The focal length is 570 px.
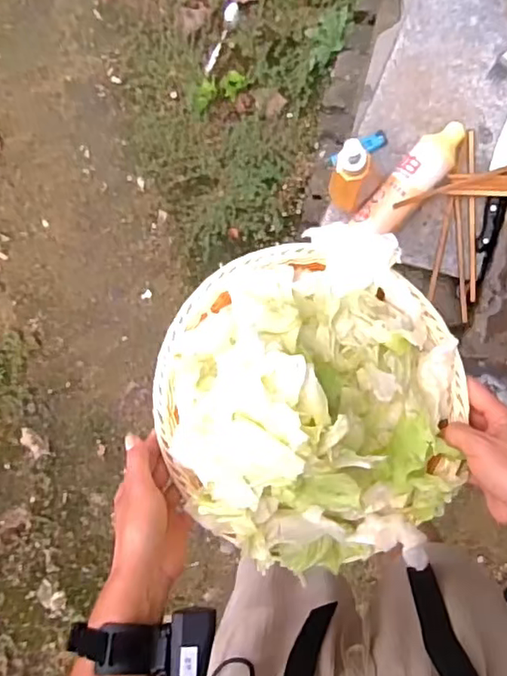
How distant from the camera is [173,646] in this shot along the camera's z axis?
0.438 metres

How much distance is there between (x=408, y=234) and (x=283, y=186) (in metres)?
0.577

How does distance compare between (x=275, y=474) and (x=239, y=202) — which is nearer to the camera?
(x=275, y=474)

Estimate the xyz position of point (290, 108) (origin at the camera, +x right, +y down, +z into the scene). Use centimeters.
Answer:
(9.3, -51.6, 138.6)

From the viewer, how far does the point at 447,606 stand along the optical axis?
1.898ft

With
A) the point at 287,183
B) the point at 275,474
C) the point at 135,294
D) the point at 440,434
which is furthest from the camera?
the point at 135,294

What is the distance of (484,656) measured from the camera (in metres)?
0.512

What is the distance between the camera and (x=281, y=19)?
1.413 metres

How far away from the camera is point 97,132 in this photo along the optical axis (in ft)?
5.160

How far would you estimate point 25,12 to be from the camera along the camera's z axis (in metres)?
1.627

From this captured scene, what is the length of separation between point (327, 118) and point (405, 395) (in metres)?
1.005

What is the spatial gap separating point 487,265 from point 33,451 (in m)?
1.273

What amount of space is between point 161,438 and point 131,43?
51.30 inches

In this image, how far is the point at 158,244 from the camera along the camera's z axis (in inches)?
60.75

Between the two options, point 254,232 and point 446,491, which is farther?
point 254,232

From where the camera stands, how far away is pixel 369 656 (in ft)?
1.694

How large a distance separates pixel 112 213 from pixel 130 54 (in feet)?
1.262

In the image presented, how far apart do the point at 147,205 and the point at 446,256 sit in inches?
36.64

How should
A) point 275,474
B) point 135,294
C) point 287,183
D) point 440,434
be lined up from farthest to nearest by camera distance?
point 135,294
point 287,183
point 440,434
point 275,474

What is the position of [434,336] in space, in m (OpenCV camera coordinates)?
(0.165, 0.000, 0.504)

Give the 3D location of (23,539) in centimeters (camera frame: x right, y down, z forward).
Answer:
(-61.4, 55.3, 158.7)

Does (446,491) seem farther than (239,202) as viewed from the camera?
No

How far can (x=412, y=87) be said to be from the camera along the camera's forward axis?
0.843 m
